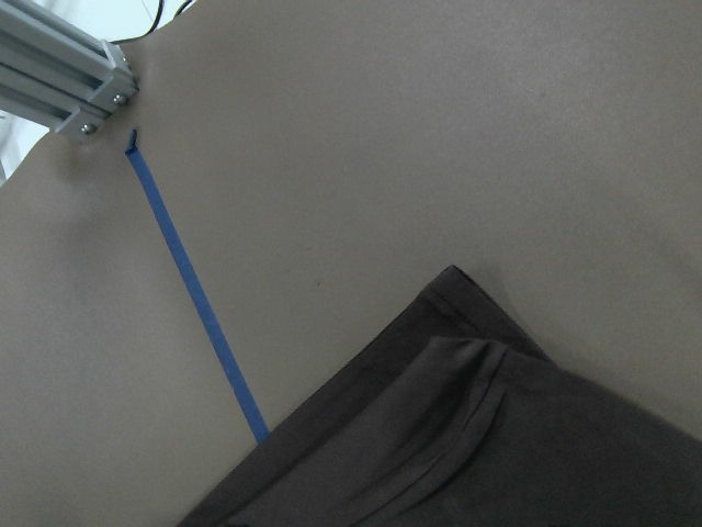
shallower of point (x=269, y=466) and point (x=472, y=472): point (x=472, y=472)
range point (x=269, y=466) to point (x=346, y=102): 21.0 cm
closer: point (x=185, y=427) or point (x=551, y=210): point (x=551, y=210)
